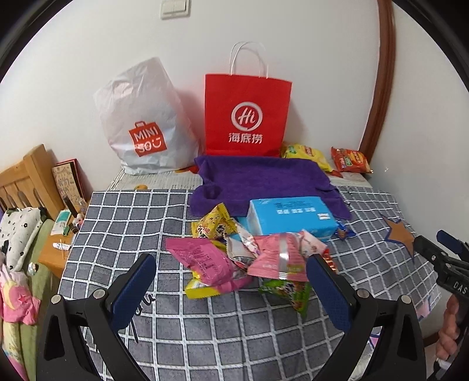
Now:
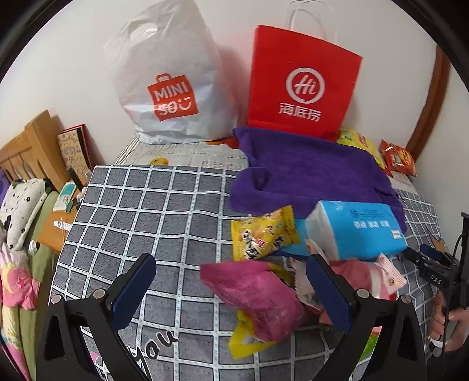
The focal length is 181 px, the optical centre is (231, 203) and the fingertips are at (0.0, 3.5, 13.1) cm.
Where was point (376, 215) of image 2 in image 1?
[302, 204]
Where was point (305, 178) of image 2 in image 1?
[249, 189]
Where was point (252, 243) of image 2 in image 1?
[202, 231]
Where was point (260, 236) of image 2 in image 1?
[206, 226]
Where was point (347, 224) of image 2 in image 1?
[271, 212]
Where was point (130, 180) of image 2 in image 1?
[120, 201]
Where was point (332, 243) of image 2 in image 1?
[258, 226]
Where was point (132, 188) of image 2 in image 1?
[122, 206]
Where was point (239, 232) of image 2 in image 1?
[196, 227]
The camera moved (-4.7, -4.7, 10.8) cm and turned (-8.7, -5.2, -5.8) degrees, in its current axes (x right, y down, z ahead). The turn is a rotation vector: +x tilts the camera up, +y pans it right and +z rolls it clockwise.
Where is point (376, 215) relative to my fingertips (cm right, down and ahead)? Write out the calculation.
Same point in image 1: (302, 204)
Lens distortion: too large to triangulate
Depth: about 19.7 cm
Right of the camera: about 20.9 cm
Down from the camera: about 1.6 cm
Offset = (right, down, depth) - fingertips = (20.9, 1.6, 19.7) - (0.0, 3.5, 13.1) = (20.9, -1.9, 6.6) cm
If I closed now, would that point be between the fingertips? no
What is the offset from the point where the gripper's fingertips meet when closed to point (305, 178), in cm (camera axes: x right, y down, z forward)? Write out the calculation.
Same point in image 1: (249, 189)
Lens distortion: too large to triangulate
Depth: about 31.6 cm
Right of the camera: about 13.9 cm
Down from the camera: about -4.7 cm
Offset = (right, down, depth) - fingertips = (13.9, -4.7, 31.6) - (0.0, 3.5, 13.1) = (13.9, -8.2, 18.5) cm
If I closed now, would that point be between the fingertips? no
